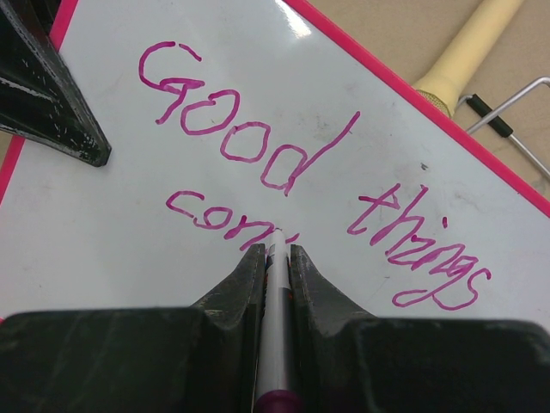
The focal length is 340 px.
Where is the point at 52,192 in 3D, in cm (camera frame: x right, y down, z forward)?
(-12.4, -1.1, 18.1)

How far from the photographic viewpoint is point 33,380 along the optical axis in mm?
29

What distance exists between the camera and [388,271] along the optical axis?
0.590 ft

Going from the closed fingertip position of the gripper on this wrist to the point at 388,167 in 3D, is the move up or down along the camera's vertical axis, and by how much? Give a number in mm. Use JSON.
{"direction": "up", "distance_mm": 39}

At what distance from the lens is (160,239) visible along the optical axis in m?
0.184

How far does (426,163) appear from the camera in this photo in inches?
6.20

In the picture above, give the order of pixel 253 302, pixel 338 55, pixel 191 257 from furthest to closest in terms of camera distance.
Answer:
pixel 191 257, pixel 338 55, pixel 253 302

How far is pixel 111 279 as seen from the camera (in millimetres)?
196

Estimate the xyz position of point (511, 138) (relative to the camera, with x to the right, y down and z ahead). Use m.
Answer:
(0.229, -0.072, 0.332)

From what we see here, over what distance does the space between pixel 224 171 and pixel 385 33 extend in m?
0.255

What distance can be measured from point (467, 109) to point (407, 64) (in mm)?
74

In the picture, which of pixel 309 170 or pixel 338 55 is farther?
pixel 309 170

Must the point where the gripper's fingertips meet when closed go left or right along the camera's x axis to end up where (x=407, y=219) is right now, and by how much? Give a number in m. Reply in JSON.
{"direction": "right", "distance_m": 0.064}

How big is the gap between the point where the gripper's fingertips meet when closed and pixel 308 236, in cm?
3.1

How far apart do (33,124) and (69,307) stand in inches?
4.37

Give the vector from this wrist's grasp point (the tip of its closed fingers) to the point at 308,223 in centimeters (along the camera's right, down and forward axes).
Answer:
(1.5, -1.2, 2.4)

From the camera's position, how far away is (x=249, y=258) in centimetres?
12.1

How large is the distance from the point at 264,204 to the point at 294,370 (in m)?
0.106

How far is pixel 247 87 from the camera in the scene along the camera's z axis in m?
0.154

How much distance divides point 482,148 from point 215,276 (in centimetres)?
14.8

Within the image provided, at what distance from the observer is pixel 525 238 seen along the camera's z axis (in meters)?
0.168

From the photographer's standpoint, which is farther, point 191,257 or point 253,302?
point 191,257

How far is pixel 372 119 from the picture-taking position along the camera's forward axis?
0.152 metres

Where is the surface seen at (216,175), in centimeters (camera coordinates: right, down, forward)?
(-3.3, -1.8, 16.9)

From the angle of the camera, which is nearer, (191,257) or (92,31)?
(92,31)

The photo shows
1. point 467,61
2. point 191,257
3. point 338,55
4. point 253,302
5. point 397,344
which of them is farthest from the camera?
point 467,61

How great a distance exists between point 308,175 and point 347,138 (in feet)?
0.083
